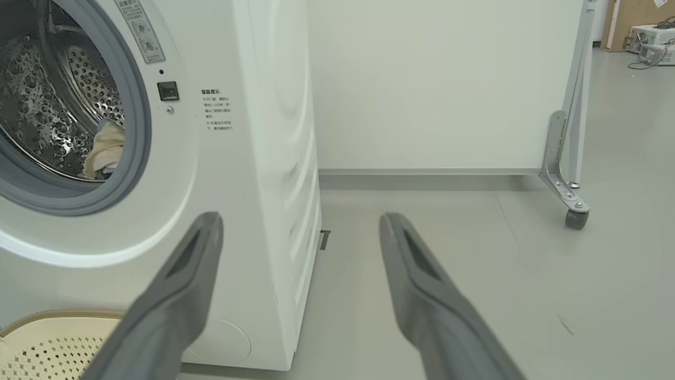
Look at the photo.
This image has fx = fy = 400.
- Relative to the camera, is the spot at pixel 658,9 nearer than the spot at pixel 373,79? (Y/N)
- N.
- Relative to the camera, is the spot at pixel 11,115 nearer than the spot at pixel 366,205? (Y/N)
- Y.
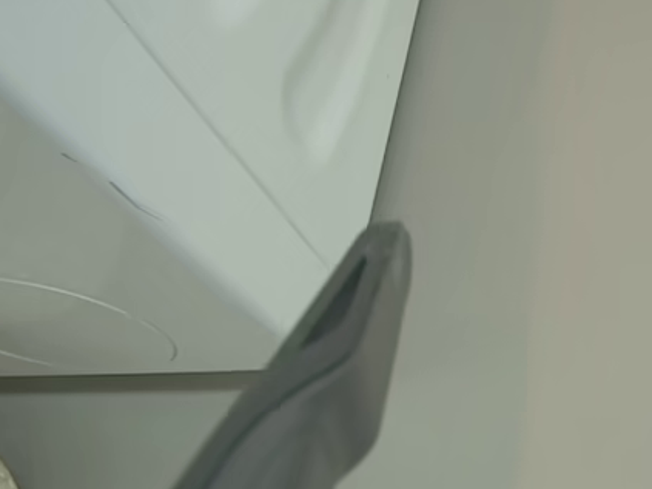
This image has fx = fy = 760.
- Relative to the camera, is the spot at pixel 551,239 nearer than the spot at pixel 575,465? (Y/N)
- N.
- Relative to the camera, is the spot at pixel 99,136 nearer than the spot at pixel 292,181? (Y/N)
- Y.
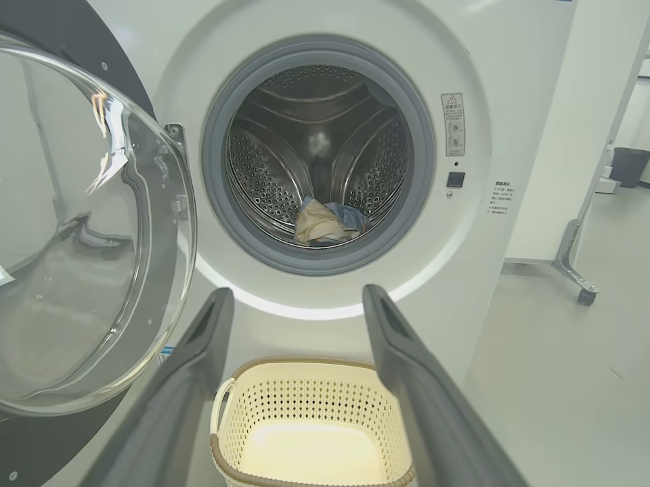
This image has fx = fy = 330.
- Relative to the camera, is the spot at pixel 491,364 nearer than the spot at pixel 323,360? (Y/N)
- N.
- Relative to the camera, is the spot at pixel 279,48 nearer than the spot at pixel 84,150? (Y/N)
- N.
